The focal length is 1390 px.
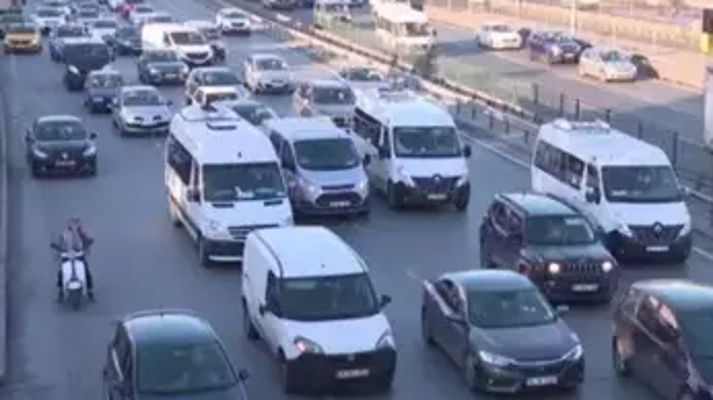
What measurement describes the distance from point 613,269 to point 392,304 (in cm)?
360

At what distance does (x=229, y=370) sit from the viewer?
52.5ft

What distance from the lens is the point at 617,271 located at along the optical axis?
74.2 ft

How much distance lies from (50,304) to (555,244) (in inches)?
320

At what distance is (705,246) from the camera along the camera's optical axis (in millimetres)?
26829

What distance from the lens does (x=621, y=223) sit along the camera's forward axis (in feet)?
80.9

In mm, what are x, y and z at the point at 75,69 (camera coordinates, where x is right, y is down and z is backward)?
(-9938, -4643, -50113)

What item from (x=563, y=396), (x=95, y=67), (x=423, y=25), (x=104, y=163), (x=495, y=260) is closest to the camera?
(x=563, y=396)

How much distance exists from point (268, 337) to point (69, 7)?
62030 mm

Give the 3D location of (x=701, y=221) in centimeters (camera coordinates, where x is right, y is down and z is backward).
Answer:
(719, 46, -2870)

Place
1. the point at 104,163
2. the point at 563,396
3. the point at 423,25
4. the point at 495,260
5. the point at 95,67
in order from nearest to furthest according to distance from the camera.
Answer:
the point at 563,396, the point at 495,260, the point at 104,163, the point at 95,67, the point at 423,25

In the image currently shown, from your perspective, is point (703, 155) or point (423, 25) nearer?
point (703, 155)

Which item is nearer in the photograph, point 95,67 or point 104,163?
point 104,163

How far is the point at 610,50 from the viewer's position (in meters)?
58.3

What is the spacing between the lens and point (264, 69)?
161 ft

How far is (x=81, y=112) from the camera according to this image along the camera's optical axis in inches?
1768

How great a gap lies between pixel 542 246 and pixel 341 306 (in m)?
5.17

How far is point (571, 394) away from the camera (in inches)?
712

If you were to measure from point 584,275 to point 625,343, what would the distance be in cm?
346

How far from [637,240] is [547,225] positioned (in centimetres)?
265

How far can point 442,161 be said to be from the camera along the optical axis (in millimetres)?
29746

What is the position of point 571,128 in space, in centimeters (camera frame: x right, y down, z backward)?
(426, -141, -2740)

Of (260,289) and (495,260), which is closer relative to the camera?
(260,289)
